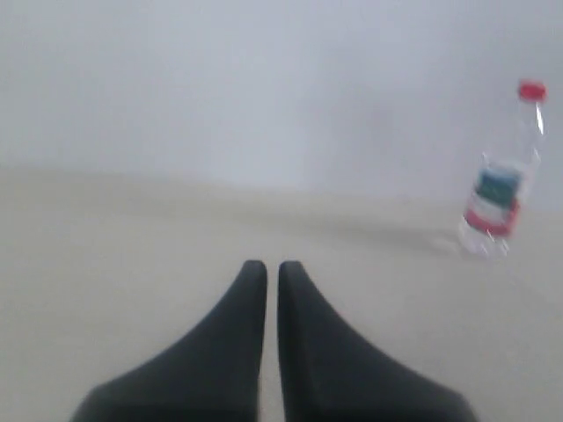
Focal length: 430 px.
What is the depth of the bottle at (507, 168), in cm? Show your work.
Actual span ~ 23.7 cm
Endpoints: (478, 254), (537, 81)
Span in pixels = sqrt((537 - 478)**2 + (254 - 81)**2) = 183 px
Depth = focal length * actual span / span in pixels = 430 * 23.7 / 183 = 55.7 cm
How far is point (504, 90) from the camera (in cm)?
65.3
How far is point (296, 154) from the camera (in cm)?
66.3
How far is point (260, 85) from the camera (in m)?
0.61
